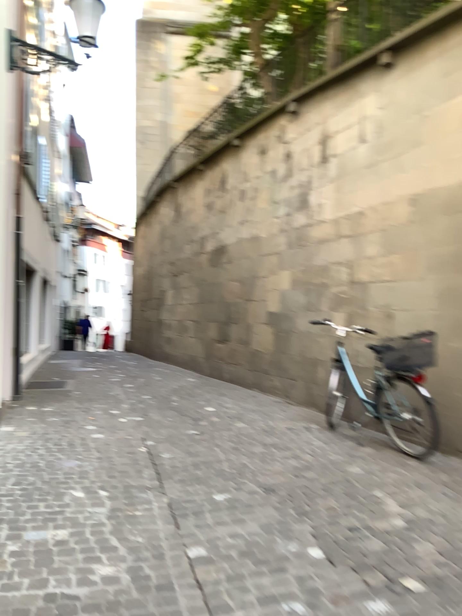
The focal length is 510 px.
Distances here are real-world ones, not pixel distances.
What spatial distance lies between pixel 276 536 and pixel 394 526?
2.34 feet

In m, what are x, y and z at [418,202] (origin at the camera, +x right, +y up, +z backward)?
(1.78, 0.93, -4.81)

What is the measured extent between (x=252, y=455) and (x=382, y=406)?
1253 millimetres

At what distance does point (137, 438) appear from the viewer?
4.93 metres

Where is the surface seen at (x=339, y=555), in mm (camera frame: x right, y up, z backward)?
(568, -1323, -2656)

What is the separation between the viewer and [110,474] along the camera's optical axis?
389 cm

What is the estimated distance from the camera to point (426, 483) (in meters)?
3.71

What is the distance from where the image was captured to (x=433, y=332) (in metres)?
4.57

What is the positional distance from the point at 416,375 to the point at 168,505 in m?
2.28

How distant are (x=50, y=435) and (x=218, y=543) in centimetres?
254

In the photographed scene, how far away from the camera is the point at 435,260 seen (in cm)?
459

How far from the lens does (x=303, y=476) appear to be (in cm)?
388

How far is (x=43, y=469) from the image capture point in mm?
3867

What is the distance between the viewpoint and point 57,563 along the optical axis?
99.0 inches

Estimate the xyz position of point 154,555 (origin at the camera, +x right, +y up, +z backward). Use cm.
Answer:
(-39, -132, -266)

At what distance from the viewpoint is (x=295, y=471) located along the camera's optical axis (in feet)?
13.1
